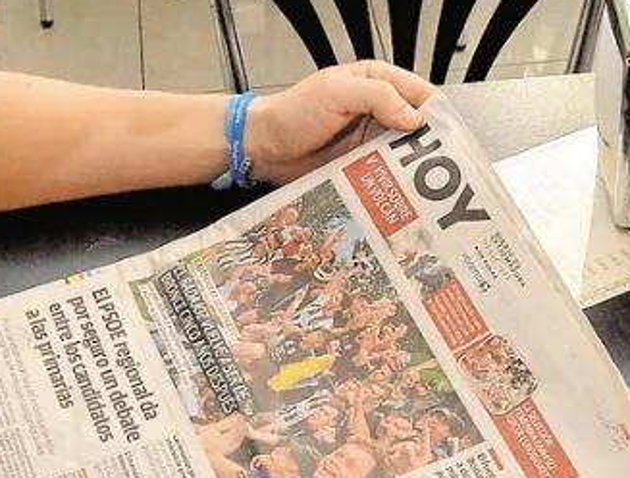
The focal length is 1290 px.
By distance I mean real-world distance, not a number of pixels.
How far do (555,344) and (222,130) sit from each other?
1.05ft

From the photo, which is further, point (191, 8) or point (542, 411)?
point (191, 8)

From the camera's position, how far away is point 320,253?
0.90 metres

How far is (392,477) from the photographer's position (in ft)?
2.54

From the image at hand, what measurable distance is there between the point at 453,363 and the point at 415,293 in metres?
0.06

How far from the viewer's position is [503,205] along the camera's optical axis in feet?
2.87

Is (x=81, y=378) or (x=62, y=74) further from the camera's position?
(x=62, y=74)

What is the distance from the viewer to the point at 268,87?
2242 millimetres

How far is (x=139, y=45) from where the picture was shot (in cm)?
237

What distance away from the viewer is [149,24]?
2417mm

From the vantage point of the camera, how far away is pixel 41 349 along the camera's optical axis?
2.81 feet

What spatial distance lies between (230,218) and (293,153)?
8 cm

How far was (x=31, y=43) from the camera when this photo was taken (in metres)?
2.38

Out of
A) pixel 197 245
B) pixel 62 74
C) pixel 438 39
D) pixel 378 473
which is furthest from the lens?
pixel 62 74

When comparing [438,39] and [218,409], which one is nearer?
[218,409]

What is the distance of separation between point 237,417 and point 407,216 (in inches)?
7.4

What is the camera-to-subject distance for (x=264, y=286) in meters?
0.89

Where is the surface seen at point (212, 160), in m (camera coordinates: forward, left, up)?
(0.98, 0.08, 0.06)

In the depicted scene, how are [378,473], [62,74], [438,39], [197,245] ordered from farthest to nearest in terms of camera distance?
1. [62,74]
2. [438,39]
3. [197,245]
4. [378,473]

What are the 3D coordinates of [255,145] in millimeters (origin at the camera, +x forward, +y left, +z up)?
(984, 45, 71)

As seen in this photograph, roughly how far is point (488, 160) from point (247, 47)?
148 centimetres

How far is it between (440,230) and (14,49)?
165 centimetres

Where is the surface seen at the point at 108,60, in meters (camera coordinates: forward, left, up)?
(2.34, 0.37, 0.32)
